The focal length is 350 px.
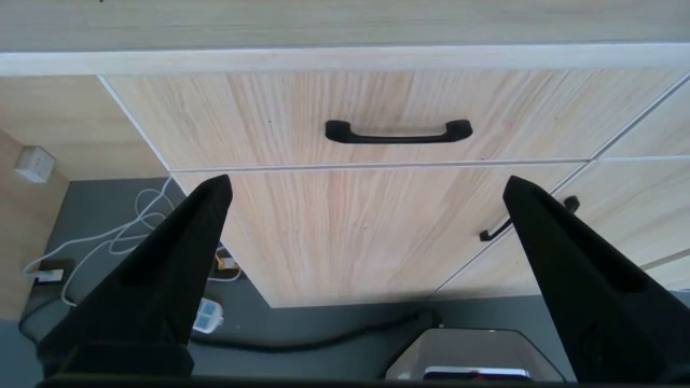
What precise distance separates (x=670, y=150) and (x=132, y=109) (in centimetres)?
51.0

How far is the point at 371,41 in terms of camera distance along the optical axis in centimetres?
23.9

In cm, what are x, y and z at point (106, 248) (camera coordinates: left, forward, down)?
(70.2, 104.6, 14.7)

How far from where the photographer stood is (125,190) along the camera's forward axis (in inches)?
44.50

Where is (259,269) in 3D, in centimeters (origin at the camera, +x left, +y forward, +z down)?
(15.8, 64.9, 13.0)

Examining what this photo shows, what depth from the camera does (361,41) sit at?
0.784ft

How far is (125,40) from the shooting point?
9.10 inches

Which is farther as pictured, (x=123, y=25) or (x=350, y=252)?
(x=350, y=252)

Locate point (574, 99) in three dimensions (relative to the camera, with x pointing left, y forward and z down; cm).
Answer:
(-18.7, 29.8, -8.1)

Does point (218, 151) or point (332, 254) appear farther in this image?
point (332, 254)

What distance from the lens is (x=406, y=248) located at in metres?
0.600

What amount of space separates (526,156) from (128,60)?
0.357 meters

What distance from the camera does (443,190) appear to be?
0.423 m

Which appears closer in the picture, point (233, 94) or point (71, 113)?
point (233, 94)

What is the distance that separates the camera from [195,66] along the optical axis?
24.0 centimetres

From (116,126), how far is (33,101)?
16.9 cm

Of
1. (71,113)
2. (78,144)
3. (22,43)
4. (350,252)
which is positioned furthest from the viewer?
(78,144)

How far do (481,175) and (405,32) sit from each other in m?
0.208

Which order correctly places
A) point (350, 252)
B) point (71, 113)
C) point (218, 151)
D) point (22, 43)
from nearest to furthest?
1. point (22, 43)
2. point (218, 151)
3. point (350, 252)
4. point (71, 113)

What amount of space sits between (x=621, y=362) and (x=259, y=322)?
3.301 feet

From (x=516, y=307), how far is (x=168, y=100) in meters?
1.074

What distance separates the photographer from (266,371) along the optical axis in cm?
94.4

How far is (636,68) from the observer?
270mm
